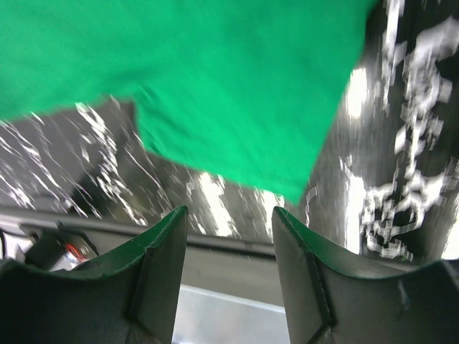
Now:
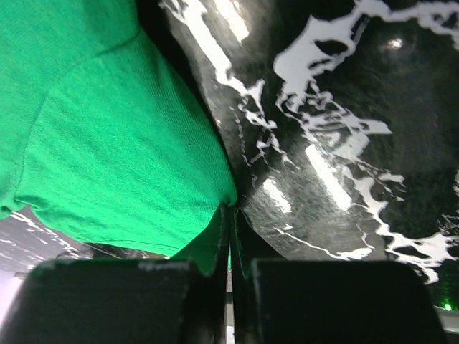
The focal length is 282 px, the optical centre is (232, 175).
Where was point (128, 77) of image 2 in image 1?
[338, 25]
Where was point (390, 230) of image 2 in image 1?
[414, 171]
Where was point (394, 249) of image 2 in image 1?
[408, 190]
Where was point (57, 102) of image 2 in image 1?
[272, 26]
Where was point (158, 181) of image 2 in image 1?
[288, 103]
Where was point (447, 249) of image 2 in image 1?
[440, 191]
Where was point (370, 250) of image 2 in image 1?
[392, 189]
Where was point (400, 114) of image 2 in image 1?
out of view
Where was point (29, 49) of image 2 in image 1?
out of view
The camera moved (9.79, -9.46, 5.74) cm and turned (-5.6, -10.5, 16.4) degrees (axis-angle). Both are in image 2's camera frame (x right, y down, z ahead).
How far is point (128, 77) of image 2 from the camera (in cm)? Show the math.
Same point in image 1: (338, 25)
Lens distortion: small
With the camera's turn undone = (338, 25) rotated by (5.6, 10.5, -16.4) degrees = (351, -62)
Shift in x = 351 − 128 = 223 px
Pixels from centre = 351 − 232 = 119 px
Depth = (focal length × move right − pixels from centre × move ahead) ÷ shift = (282 × 9.79 − 119 × 5.74) ÷ 223 = (2760.78 − 683.06) ÷ 223 = 2077.72 ÷ 223 = 9.3 cm
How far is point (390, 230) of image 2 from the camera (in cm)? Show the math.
Same point in image 1: (414, 171)
Lens distortion: small
With the camera's turn undone = (414, 171) rotated by (5.6, 10.5, -16.4) degrees = (487, 72)
Shift in y = 72 − 230 = -158 px
Pixels from centre = 72 − 175 = -103 px
Depth = (focal length × move down − pixels from centre × move ahead) ÷ shift = (282 × (-9.46) − (-103) × 5.74) ÷ (-158) = (-2667.72 − (-591.22)) ÷ (-158) = -2076.5 ÷ (-158) = 13.1 cm
